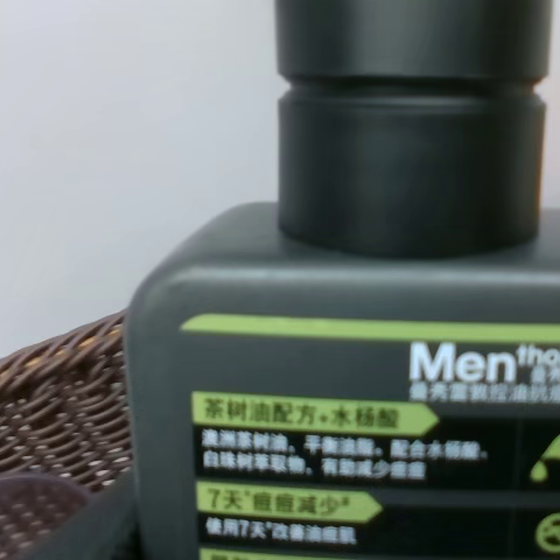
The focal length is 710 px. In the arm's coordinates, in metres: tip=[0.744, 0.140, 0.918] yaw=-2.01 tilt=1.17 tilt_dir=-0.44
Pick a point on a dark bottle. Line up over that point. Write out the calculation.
Dark bottle: at (411, 385)
Going straight down, the gripper lands at: (390, 455)
Offset right in the picture: about 0.001 m
Offset up in the picture: about -0.022 m (measured parallel to the ground, though from here the point appears above the landing spot)
Picture right, in the arm's axes = (cos(yaw), sin(yaw)) = (cos(-2.01), sin(-2.01)) = (-0.425, -0.905)
Picture up, in the arm's axes = (-sin(yaw), cos(yaw)) = (0.905, -0.425)
Move = offset right * picture right + offset up * picture up = 0.001 * (-0.425, -0.905) + (-0.022) * (0.905, -0.425) = (-0.020, 0.008) m
New position = tip + move = (0.744, 0.140) + (-0.020, 0.008) = (0.724, 0.148) m
Length of the move = sqrt((-0.020)^2 + 0.008^2) = 0.022 m
Lined up before the move (within 0.02 m)? 0.022 >= 0.02, so no
